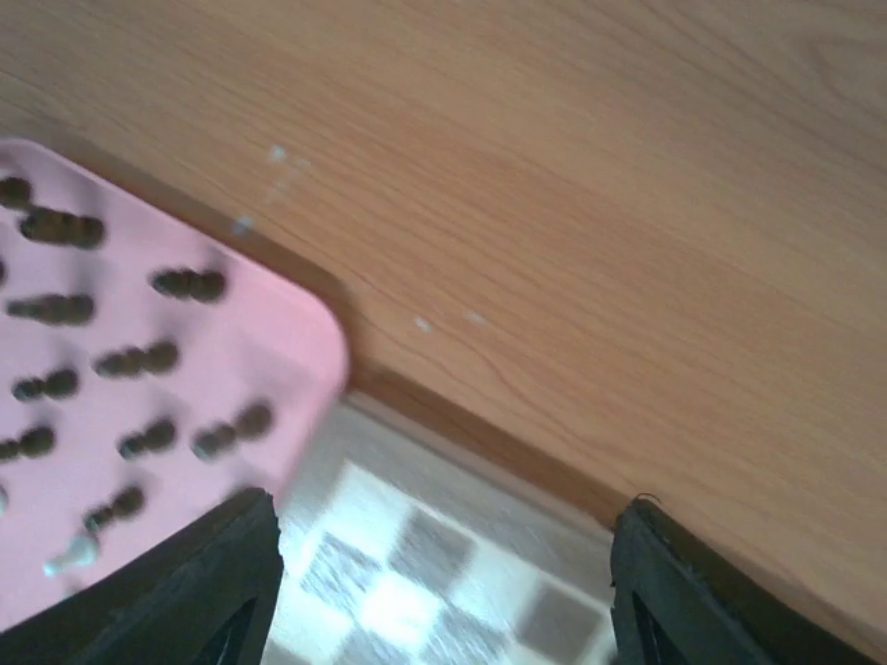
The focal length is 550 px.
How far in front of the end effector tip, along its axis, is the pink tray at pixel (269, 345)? 15.9 cm
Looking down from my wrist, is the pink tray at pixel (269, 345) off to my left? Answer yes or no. yes
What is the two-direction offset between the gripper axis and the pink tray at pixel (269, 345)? left 8.8 cm and down 4.7 cm
